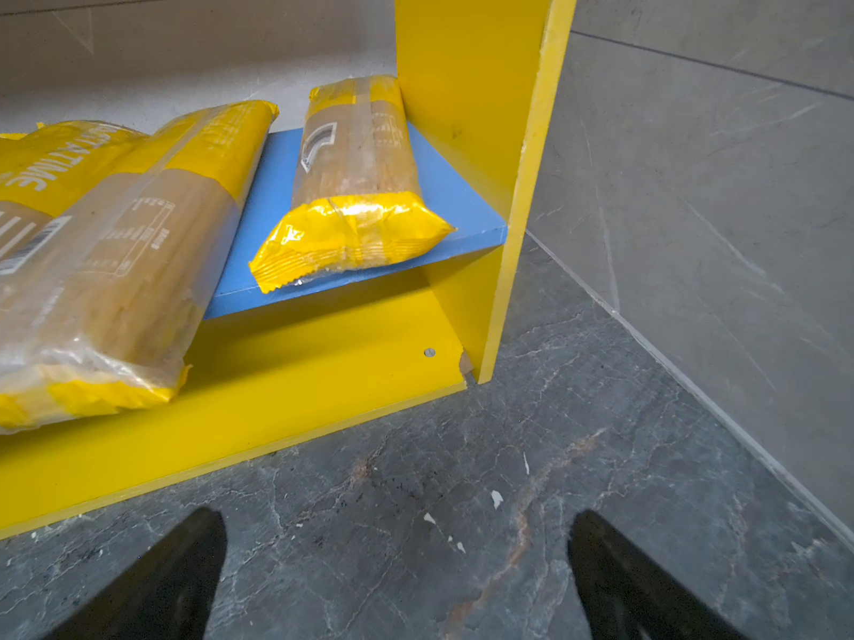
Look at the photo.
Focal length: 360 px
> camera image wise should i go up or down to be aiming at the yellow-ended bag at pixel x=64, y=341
Up.
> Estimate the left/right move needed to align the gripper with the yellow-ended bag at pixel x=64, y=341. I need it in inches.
Left: 3.9 inches.
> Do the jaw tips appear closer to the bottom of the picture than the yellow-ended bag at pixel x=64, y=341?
Yes.
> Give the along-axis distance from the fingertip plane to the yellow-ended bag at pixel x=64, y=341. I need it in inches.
1.3 inches.
